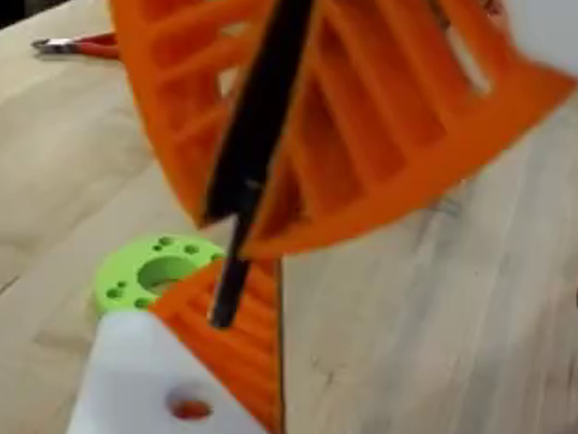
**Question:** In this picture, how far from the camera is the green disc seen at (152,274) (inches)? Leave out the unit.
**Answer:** 16.6

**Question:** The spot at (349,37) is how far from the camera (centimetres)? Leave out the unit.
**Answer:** 11.0

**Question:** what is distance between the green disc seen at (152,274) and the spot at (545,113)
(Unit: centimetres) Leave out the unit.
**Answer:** 34.9

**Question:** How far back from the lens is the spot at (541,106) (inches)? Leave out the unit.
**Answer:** 3.9

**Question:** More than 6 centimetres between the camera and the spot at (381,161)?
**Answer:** Yes

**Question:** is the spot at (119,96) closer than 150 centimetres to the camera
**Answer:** Yes

